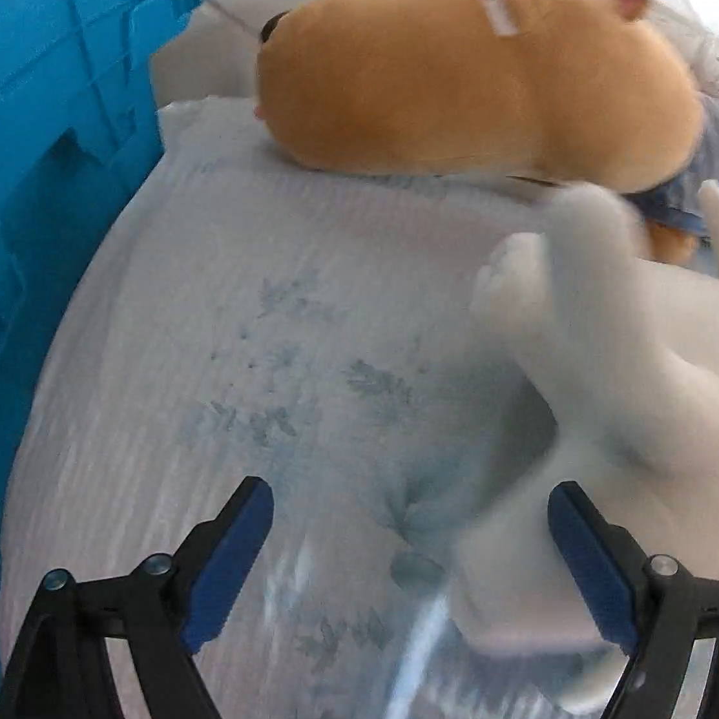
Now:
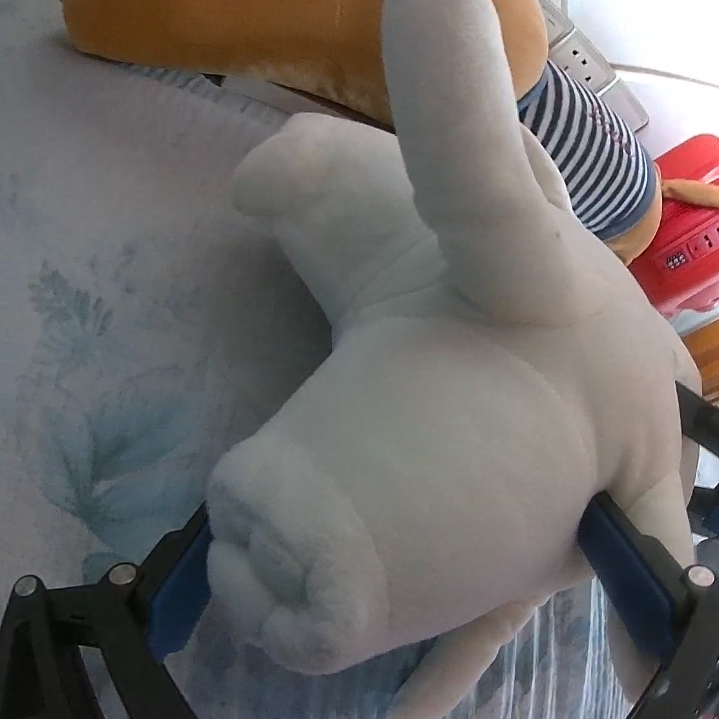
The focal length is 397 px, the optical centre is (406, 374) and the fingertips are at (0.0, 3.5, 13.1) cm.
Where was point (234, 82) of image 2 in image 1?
[453, 176]
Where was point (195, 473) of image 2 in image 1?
[475, 500]
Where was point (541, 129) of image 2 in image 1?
[712, 175]
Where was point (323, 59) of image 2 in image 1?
[528, 160]
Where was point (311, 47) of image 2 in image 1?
[516, 152]
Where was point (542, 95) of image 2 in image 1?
[706, 139]
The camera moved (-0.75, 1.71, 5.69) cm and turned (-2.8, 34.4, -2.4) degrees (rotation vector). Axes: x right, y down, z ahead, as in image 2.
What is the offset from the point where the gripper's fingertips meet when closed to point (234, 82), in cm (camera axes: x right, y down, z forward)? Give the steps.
Match in image 1: (453, 176)
Lens distortion: too large to triangulate
Depth: about 17.5 cm
Right of the camera: about -10.5 cm
Down from the camera: about -17.8 cm
Offset = (right, down, depth) - fingertips = (-10.5, -17.8, 17.5) - (0.0, 3.5, 13.1) = (-10.5, -21.3, 4.4) cm
Would the fingertips close on that exact spot? no
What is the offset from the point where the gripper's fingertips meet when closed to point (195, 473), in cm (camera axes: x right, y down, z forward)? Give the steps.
Match in image 1: (475, 500)
Lens distortion: too large to triangulate
Depth: about 11.1 cm
Right of the camera: about -6.7 cm
Down from the camera: about 3.2 cm
Offset = (right, down, depth) - fingertips = (-6.7, 3.2, 11.1) - (0.0, 3.5, 13.1) = (-6.7, -0.3, -2.0) cm
Would the fingertips close on that exact spot? no
